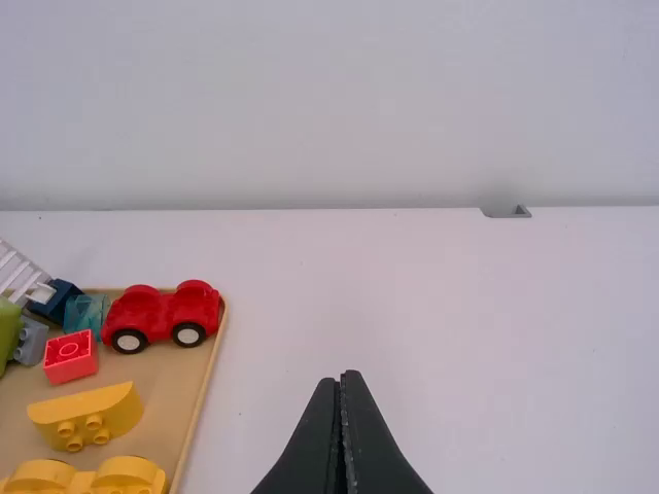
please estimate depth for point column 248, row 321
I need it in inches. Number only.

14.9

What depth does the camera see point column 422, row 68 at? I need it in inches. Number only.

19.6

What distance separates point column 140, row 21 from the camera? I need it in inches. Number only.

18.2

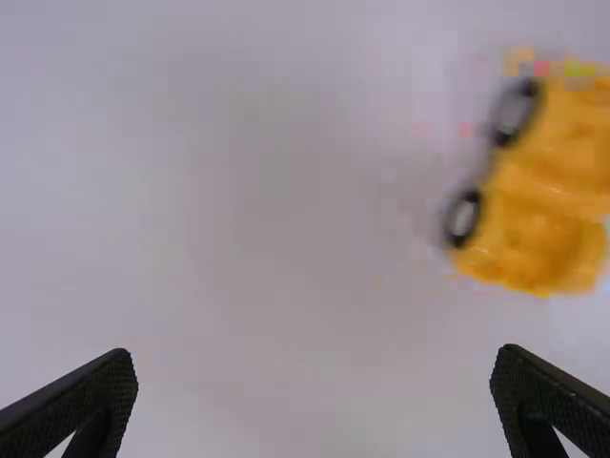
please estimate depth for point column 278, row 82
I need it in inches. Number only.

6.5

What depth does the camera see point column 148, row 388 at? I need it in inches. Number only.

9.4

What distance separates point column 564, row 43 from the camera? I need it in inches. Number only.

5.9

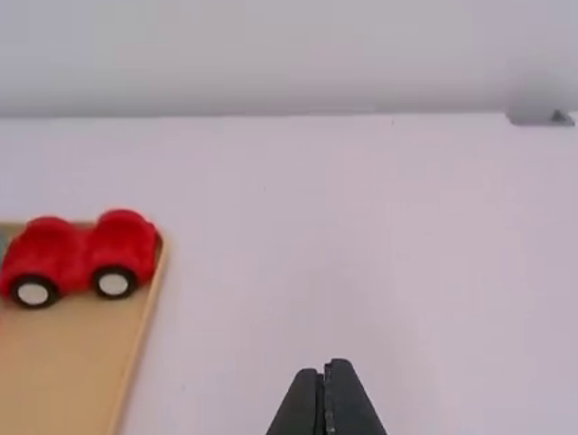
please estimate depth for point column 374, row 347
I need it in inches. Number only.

12.4

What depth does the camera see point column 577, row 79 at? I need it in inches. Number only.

21.5

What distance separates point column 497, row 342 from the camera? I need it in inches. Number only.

12.3

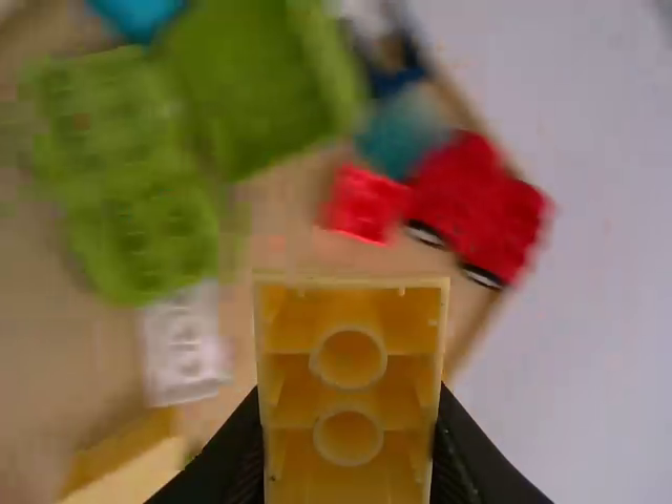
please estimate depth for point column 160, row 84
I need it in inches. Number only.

6.1

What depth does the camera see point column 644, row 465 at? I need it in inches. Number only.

13.5

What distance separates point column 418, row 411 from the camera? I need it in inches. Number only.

3.0

